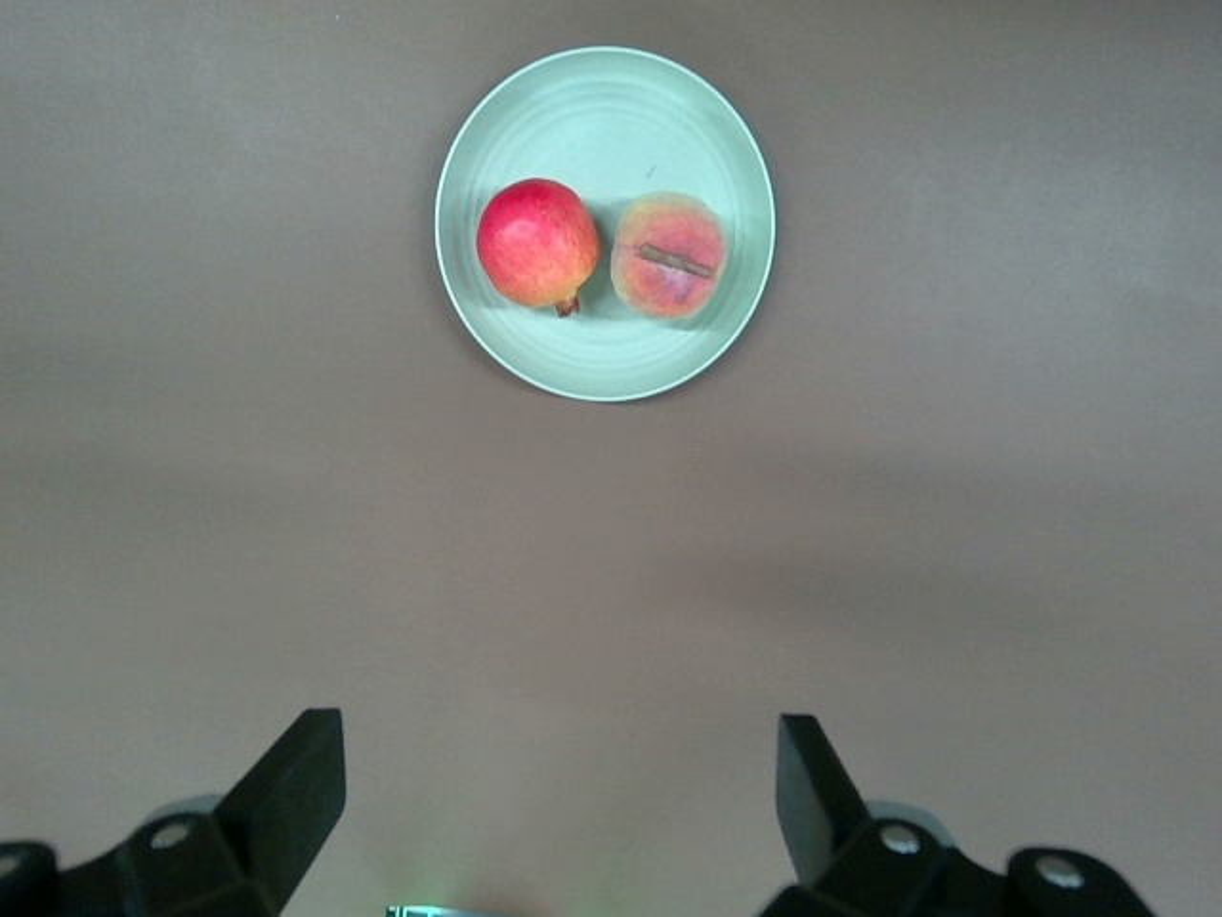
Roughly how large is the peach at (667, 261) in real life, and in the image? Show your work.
Real size ≈ 7.6 cm
Edge pixels: (654, 316), (684, 196)
Apparent size = √((684 - 654)² + (316 - 196)²) = 124 px
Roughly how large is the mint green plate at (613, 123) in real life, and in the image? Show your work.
Real size ≈ 22.7 cm
Edge pixels: (605, 48), (605, 400)
Apparent size = 400 - 48 = 352 px
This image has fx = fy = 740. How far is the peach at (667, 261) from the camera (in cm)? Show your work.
Distance from the camera = focal length · real size / apparent size = 740 · 7.6 / 124 = 45.4 cm
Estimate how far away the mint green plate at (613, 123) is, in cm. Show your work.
Distance from the camera = focal length · real size / apparent size = 740 · 22.7 / 352 = 47.7 cm
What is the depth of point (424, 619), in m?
0.582
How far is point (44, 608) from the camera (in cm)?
57.4
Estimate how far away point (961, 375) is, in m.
0.540
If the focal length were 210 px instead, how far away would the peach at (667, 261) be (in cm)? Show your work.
Distance from the camera = focal length · real size / apparent size = 210 · 7.6 / 124 = 12.9 cm
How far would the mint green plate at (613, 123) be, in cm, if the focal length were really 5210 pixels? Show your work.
Distance from the camera = focal length · real size / apparent size = 5210 · 22.7 / 352 = 336.0 cm
